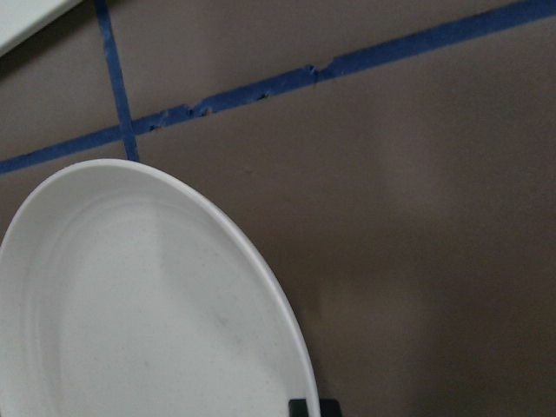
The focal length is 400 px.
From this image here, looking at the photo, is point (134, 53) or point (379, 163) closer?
point (379, 163)

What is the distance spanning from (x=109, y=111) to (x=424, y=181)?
0.645ft

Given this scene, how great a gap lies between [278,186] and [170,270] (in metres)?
0.071

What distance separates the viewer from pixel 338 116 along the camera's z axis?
0.658 feet

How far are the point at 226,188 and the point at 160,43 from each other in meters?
0.095

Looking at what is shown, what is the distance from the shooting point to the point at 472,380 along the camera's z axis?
0.627 ft

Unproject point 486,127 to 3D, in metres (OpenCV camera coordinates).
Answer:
(0.090, -0.035, 0.175)

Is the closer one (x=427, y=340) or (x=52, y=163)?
(x=427, y=340)

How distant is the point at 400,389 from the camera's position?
0.206 m

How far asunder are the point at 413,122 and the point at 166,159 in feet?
0.474

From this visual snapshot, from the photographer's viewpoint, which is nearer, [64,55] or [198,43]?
[198,43]

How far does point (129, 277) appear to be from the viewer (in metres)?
0.214

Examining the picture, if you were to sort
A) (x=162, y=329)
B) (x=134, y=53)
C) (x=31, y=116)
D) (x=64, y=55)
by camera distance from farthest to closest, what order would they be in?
(x=31, y=116) > (x=64, y=55) > (x=134, y=53) > (x=162, y=329)

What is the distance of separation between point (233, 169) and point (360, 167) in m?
0.072

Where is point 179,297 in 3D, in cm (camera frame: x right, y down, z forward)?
(-5.1, 4.6, 20.4)

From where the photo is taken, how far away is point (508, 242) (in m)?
0.177

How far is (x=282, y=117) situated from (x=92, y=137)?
0.138 metres

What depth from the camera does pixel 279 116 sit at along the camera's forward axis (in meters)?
0.213

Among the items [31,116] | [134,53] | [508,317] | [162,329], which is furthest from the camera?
[31,116]

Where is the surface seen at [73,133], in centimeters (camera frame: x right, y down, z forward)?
(-14.0, -5.0, 27.4)

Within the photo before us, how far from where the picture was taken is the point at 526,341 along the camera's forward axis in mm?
179

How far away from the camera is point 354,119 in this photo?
0.648ft

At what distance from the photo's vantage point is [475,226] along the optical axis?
0.182 meters
